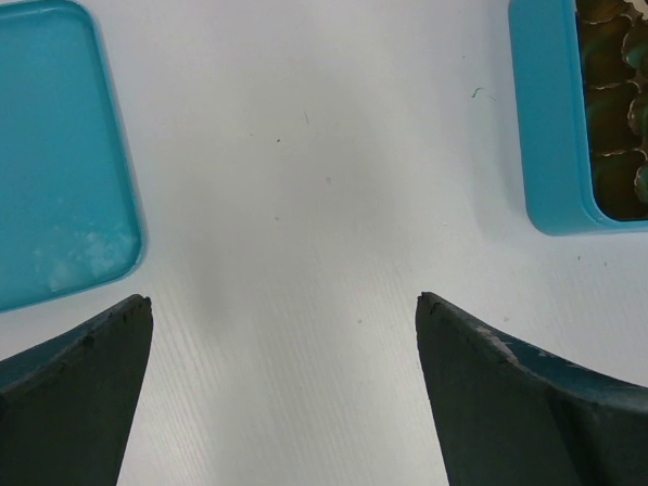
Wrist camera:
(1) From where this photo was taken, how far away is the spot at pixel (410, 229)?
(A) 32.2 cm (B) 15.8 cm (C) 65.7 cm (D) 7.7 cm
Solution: (A) 32.2 cm
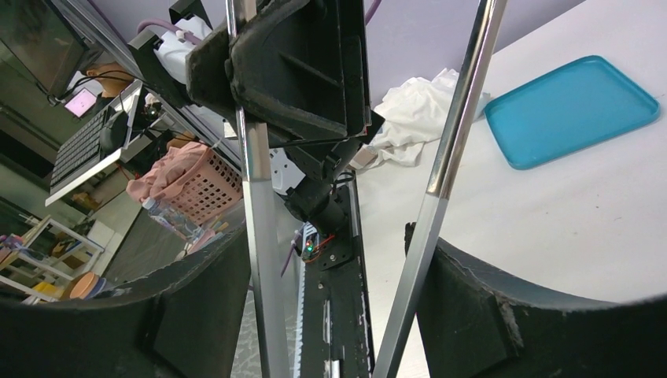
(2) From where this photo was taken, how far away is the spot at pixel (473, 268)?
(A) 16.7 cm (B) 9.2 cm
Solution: (B) 9.2 cm
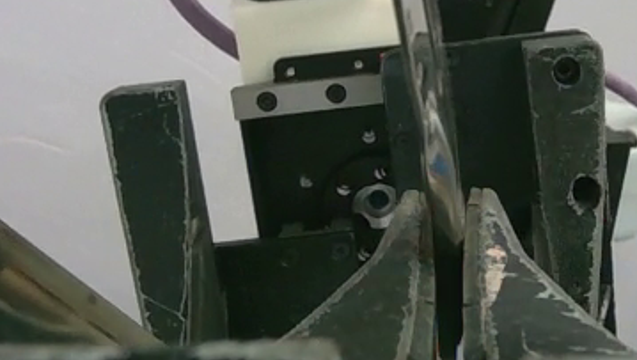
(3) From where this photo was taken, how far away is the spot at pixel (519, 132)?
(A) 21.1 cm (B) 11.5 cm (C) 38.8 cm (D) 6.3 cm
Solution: (A) 21.1 cm
